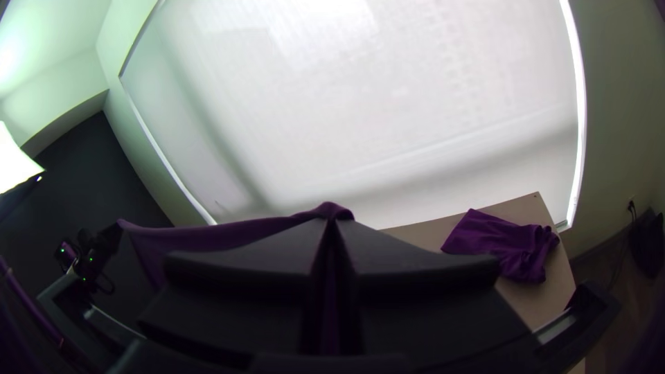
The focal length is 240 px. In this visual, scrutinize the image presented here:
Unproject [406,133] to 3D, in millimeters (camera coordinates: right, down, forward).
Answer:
(228, -80, 717)

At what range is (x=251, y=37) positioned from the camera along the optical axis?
67.2 centimetres

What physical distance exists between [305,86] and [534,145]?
0.798 meters

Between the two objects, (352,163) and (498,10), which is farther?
(352,163)

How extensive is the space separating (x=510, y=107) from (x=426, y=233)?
19.21 inches

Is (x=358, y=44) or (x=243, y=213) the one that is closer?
(x=358, y=44)

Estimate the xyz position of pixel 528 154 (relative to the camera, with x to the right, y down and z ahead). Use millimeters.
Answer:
(668, -14, 612)

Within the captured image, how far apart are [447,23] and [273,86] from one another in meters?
0.573

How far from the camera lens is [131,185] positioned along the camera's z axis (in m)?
1.290

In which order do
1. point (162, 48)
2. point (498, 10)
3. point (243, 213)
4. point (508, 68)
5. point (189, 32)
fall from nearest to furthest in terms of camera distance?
point (498, 10) < point (508, 68) < point (189, 32) < point (162, 48) < point (243, 213)

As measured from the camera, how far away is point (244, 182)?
103.8 cm

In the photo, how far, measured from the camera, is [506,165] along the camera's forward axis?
659 millimetres

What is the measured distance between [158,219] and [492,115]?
2.091m

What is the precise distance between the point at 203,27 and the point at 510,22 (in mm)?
1004

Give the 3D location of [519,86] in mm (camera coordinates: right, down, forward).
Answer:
(556, -215, 523)

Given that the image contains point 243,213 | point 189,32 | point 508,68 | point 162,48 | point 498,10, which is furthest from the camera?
point 243,213

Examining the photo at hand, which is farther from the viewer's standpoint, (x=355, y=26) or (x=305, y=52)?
(x=305, y=52)

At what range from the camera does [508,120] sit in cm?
58.6

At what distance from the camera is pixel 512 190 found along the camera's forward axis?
696 millimetres

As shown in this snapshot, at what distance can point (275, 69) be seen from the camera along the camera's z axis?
71.7 centimetres

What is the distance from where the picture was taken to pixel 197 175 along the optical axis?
111.9 cm

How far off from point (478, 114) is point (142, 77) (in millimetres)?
1479

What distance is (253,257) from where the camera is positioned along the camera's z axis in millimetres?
48
